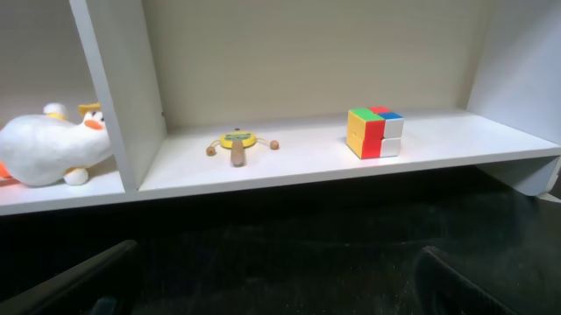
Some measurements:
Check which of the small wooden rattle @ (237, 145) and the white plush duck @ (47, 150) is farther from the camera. the small wooden rattle
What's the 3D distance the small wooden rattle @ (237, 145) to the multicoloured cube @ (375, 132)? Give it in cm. approximately 17.5 centimeters
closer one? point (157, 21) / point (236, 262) point (236, 262)
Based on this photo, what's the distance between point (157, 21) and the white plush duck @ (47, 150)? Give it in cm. approximately 22.6 centimeters
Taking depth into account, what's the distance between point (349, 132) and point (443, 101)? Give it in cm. approximately 27.7 centimeters
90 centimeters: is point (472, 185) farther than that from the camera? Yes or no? no
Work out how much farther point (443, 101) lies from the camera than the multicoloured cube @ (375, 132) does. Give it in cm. approximately 19.8 centimeters
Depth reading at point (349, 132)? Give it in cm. approximately 37.8 centimeters
